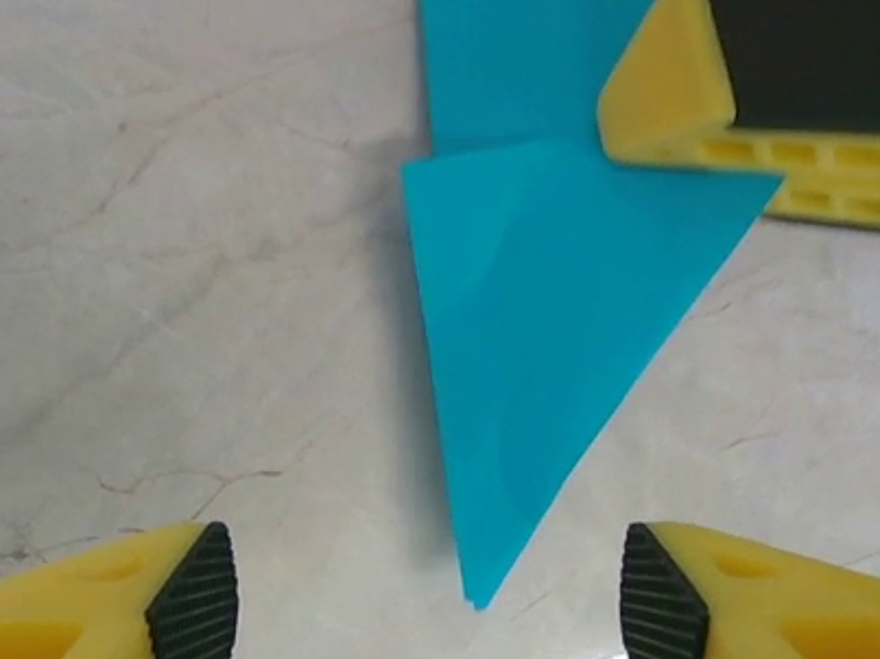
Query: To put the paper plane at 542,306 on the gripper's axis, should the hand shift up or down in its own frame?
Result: down
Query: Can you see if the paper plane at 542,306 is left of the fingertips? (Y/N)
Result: N
